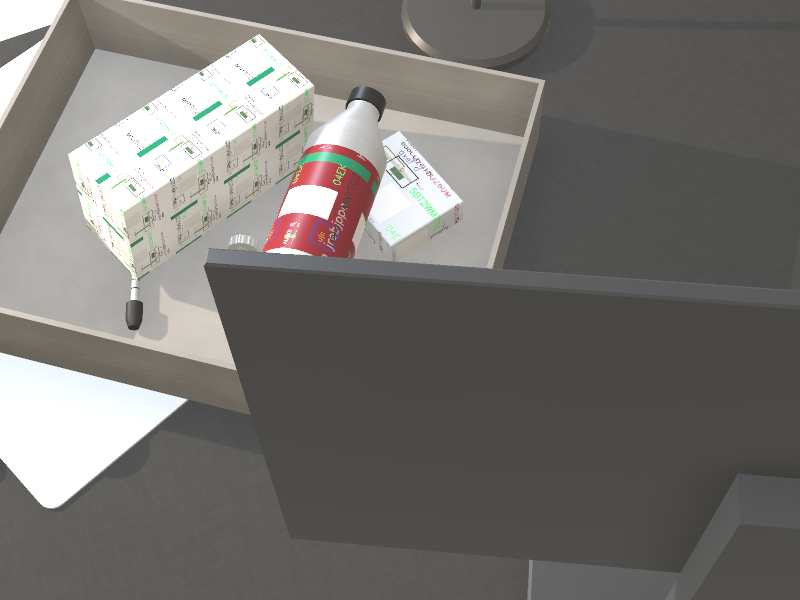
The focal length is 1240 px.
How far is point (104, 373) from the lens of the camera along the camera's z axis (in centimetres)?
92.1

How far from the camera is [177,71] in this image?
1070 mm

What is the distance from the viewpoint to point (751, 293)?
1.491 feet

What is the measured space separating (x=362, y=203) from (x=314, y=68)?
17.4 centimetres

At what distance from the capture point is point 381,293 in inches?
18.60

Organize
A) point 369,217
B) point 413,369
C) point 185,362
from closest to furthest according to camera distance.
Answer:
point 413,369 < point 185,362 < point 369,217

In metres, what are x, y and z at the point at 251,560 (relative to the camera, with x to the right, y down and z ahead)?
(-0.103, 0.181, 0.860)

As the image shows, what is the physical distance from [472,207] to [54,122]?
360 millimetres

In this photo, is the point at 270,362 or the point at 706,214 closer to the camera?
the point at 270,362

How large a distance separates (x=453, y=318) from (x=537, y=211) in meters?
0.526

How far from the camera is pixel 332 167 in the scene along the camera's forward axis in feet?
2.961

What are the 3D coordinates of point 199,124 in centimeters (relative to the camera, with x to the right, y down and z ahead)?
(-14.7, -12.9, 90.9)

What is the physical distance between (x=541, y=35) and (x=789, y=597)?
22.32 inches

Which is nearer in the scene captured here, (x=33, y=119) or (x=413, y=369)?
(x=413, y=369)

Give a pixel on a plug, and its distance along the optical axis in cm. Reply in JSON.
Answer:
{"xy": [134, 307], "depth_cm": 94.1}

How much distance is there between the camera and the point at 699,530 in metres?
0.664

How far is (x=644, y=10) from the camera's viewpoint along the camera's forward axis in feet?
3.601

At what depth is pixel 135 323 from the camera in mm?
937
